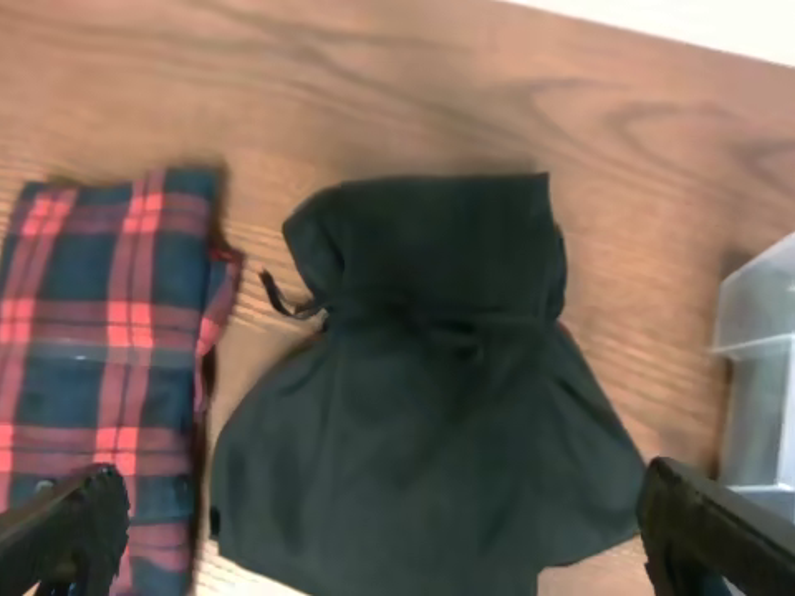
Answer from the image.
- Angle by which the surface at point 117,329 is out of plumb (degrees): 82 degrees
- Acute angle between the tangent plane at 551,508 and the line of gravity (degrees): 81 degrees
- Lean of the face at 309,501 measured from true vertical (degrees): 77 degrees
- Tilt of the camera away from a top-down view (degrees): 15 degrees
